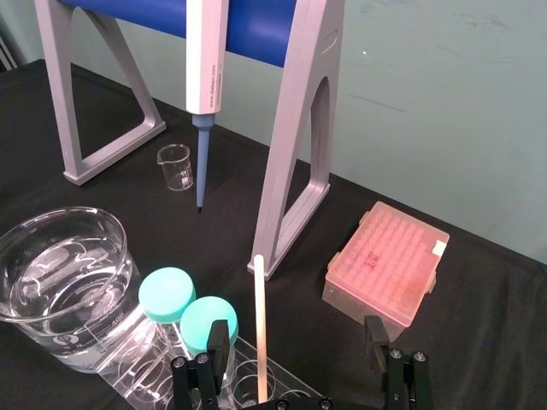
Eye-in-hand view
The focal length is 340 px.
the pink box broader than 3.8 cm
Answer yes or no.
Yes.
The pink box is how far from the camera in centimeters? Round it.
Roughly 31 cm from the viewpoint.
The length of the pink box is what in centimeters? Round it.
Around 12 cm, longest side.
